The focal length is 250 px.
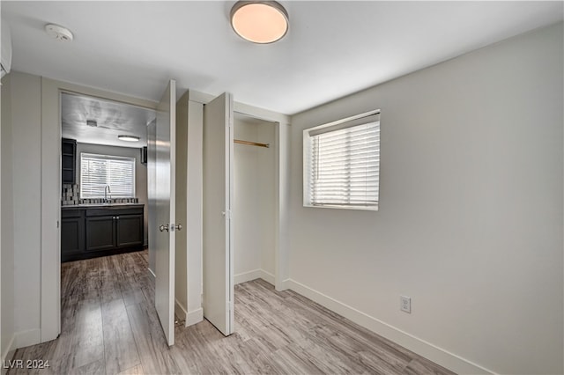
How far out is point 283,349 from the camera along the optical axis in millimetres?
1954

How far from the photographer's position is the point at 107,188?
5262 mm

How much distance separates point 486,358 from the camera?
1.58m

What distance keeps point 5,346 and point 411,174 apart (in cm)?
321

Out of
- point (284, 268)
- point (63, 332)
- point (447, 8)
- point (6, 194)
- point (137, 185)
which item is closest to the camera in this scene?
point (447, 8)

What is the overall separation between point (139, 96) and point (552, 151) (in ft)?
10.6

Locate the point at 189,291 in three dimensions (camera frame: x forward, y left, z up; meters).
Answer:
(2.34, 0.88, -0.99)

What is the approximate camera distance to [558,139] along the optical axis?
1354mm

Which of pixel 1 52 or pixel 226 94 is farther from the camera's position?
pixel 226 94

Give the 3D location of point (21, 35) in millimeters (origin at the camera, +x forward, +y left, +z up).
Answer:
(1487, 1573, 918)

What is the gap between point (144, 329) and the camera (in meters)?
2.20

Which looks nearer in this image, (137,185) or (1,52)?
(1,52)

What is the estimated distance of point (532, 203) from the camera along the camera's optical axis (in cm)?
143

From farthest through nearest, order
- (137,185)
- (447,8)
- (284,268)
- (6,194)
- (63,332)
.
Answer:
(137,185)
(284,268)
(63,332)
(6,194)
(447,8)

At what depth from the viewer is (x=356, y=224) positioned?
2.37m

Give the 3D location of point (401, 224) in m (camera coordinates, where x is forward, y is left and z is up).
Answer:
(2.03, -0.99, -0.31)

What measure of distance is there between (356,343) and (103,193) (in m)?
5.56

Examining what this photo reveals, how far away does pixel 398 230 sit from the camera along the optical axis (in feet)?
6.72

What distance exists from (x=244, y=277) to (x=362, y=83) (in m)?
2.76

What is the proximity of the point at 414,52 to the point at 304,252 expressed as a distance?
2209 millimetres

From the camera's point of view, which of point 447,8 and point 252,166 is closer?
point 447,8

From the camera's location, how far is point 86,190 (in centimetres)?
507

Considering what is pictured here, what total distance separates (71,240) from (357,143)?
4910mm
